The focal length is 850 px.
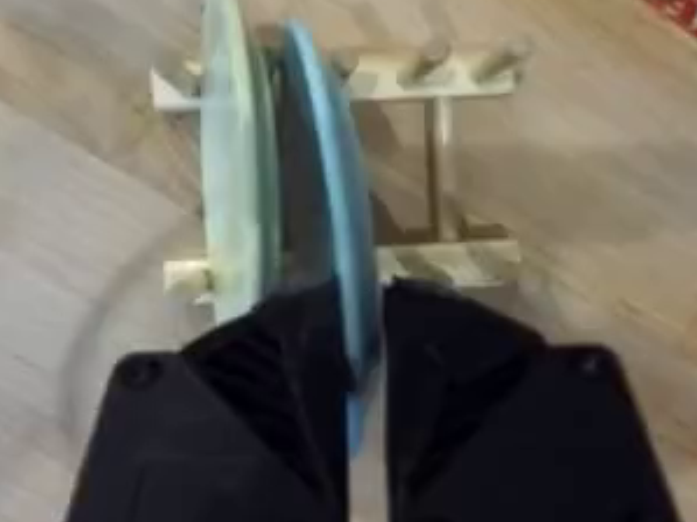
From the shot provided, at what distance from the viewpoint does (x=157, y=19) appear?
30.2cm

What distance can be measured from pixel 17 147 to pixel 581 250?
0.685 feet

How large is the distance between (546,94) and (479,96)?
30 millimetres

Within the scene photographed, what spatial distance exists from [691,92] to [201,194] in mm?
187

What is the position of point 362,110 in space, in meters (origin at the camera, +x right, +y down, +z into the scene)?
(0.005, -0.055, 0.310)

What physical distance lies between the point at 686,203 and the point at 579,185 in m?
0.042

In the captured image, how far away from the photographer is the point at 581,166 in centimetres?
31.7

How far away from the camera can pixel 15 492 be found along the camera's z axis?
31.2 centimetres

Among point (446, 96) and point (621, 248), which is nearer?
point (446, 96)

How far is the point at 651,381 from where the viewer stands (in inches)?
12.81

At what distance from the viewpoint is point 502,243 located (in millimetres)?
300

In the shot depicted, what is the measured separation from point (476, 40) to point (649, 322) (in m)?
0.125

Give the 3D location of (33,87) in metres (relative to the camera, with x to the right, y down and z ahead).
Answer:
(-0.111, -0.061, 0.301)

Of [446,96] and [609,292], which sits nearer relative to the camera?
[446,96]

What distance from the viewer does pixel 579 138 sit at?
316mm

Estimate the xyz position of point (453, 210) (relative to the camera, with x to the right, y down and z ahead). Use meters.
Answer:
(0.038, -0.018, 0.308)

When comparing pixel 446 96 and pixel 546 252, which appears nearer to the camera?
pixel 446 96

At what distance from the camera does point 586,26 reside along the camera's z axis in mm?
313

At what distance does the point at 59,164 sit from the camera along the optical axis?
304 mm

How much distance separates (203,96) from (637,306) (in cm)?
17.8

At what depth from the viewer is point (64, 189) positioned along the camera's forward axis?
0.999 ft
